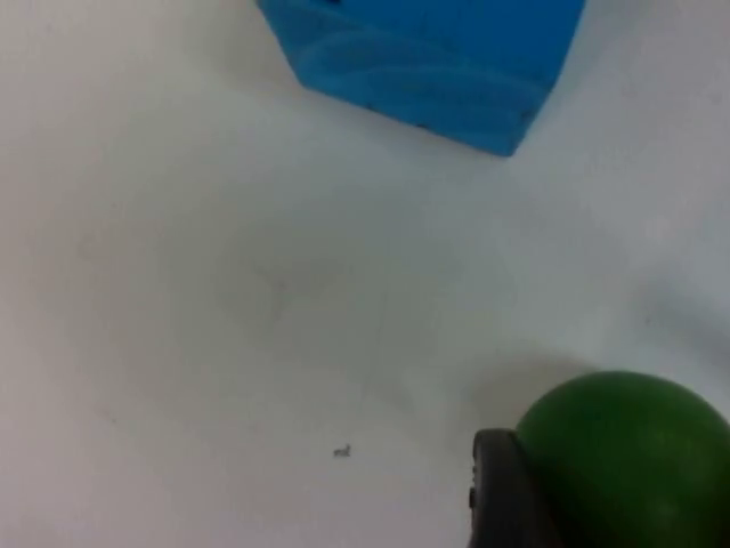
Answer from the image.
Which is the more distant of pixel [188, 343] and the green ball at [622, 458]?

Pixel [188, 343].

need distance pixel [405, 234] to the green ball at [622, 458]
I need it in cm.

6.3 cm.

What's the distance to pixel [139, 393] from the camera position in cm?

15.1 cm.

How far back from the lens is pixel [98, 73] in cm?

15.7 cm.

